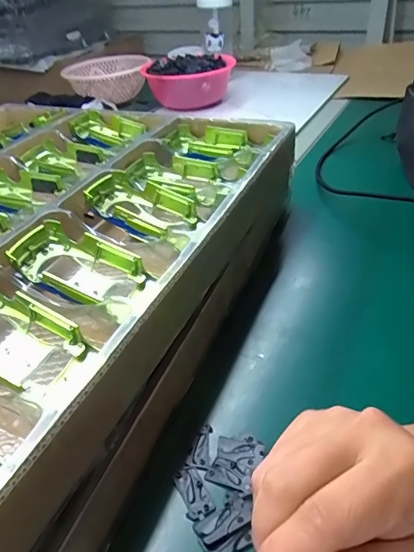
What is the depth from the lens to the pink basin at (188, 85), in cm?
91.0
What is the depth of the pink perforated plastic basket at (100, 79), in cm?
100.7
